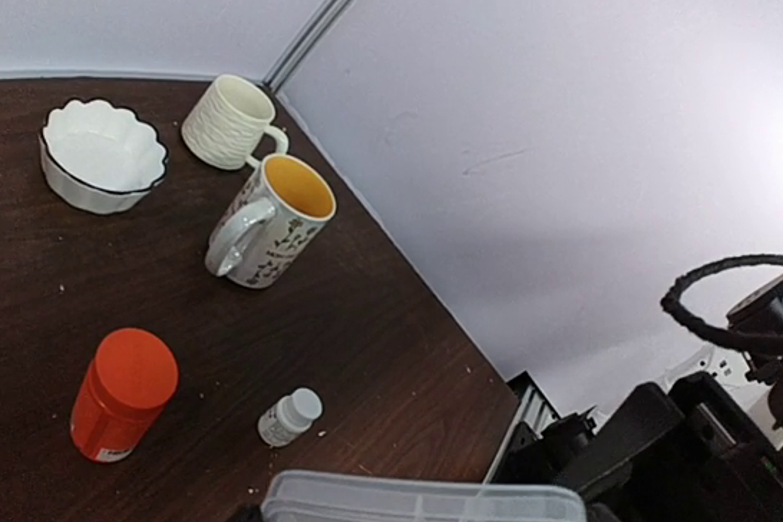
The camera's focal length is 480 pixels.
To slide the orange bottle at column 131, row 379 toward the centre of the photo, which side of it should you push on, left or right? Left
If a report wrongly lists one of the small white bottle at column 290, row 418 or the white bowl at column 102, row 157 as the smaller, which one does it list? The white bowl
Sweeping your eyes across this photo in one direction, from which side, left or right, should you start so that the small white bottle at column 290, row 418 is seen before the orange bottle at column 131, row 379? Right
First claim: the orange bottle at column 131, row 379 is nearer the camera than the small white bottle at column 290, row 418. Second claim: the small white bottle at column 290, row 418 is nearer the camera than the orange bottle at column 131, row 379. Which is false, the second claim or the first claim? The second claim
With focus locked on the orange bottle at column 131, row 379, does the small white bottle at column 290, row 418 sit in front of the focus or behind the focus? Behind the focus
